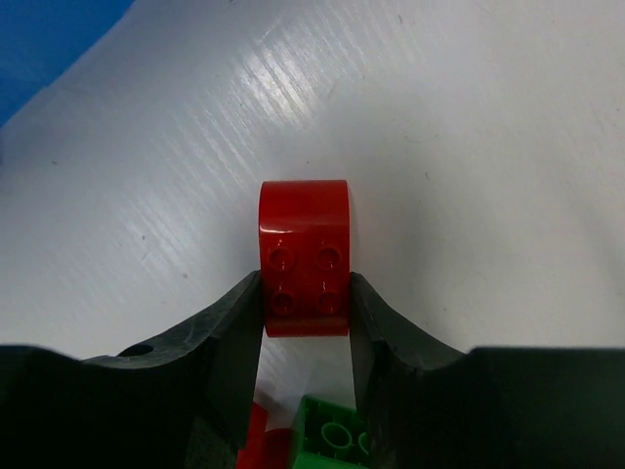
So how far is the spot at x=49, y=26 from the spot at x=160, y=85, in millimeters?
~34 millimeters
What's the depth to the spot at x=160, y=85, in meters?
~0.136 meters
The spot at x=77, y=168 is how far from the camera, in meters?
~0.143 meters
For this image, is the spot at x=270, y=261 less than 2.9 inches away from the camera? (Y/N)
N
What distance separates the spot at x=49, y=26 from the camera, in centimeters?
~11.2 centimeters
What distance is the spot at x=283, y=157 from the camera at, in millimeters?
~142 millimeters
